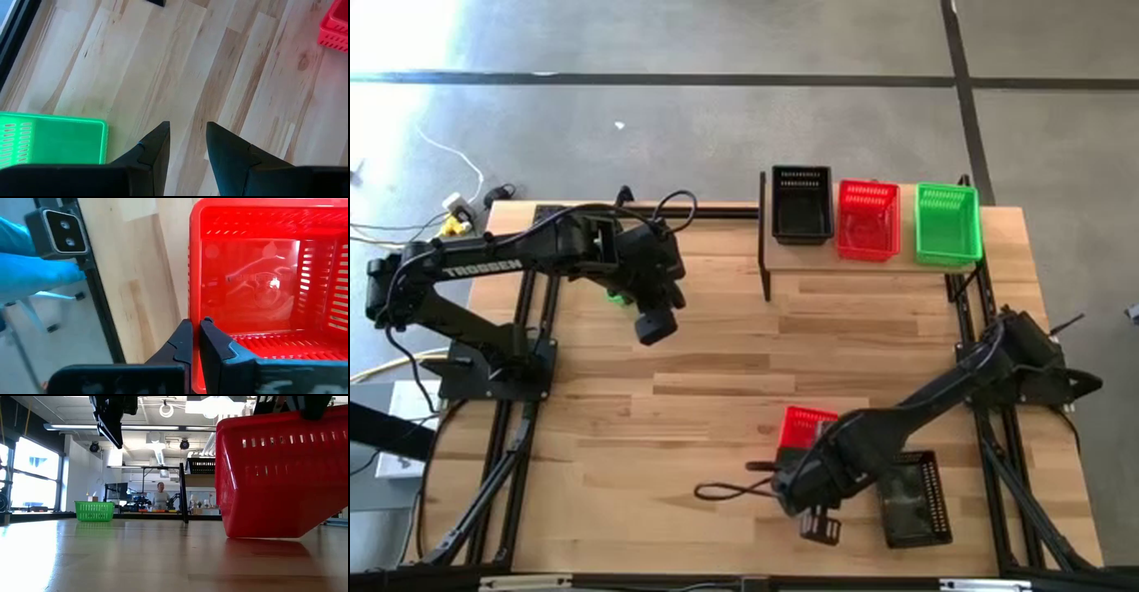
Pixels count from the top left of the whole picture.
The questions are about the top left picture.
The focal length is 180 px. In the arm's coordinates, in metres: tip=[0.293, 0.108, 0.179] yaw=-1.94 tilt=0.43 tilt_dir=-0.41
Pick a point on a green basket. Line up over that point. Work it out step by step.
Green basket: at (51, 138)
Going straight down, the gripper lands at: (179, 120)
Error right in the image ≈ -0.216 m
Error up in the image ≈ -0.029 m
Image right, in the arm's axes = (cos(yaw), sin(yaw)) = (cos(-1.94), sin(-1.94)) = (-0.361, -0.933)
Image up, in the arm's axes = (-sin(yaw), cos(yaw)) = (0.933, -0.361)
Move = error right · image right + error up · image up = -0.216 · (-0.361, -0.933) + (-0.029) · (0.933, -0.361) = (0.051, 0.212) m
New position = tip + move = (0.293, 0.108) + (0.051, 0.212) = (0.344, 0.320) m
Distance to move = √(0.051² + 0.212²) = 0.218 m
Lined up before moving (within 0.02 m)? 0.218 ≥ 0.02, so no
